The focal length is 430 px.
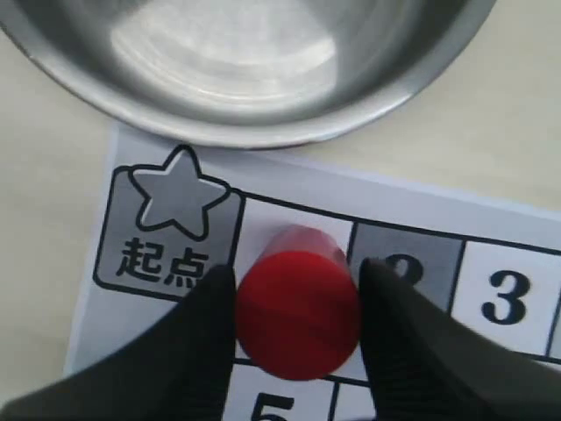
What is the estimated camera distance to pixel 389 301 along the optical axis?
0.297 feet

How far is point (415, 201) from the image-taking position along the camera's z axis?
0.592 ft

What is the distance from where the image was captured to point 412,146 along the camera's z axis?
181mm

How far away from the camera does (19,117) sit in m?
0.17

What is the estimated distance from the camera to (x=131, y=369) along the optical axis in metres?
0.07

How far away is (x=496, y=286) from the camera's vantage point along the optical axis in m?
0.18

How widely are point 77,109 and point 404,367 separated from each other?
0.497 feet

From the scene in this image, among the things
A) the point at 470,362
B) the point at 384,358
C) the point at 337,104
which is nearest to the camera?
the point at 470,362

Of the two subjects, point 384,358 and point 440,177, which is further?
point 440,177

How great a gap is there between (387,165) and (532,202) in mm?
64

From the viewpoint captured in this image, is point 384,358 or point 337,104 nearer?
point 384,358

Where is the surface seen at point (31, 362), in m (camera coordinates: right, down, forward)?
(-0.097, 0.066, 0.171)

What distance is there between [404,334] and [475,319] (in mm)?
121

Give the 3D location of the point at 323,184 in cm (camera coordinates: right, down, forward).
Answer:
(1.8, -0.4, 17.8)

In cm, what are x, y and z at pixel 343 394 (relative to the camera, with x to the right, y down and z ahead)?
(2.6, 8.2, 17.8)

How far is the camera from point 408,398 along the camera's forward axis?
0.08m

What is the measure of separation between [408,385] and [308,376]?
0.123 feet

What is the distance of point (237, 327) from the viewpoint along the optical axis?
11.0 centimetres

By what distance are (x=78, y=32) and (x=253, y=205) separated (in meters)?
0.09

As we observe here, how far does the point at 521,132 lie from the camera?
18.4 centimetres

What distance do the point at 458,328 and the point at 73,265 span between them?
0.480 ft

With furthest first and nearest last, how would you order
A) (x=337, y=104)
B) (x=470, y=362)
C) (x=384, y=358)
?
1. (x=337, y=104)
2. (x=384, y=358)
3. (x=470, y=362)
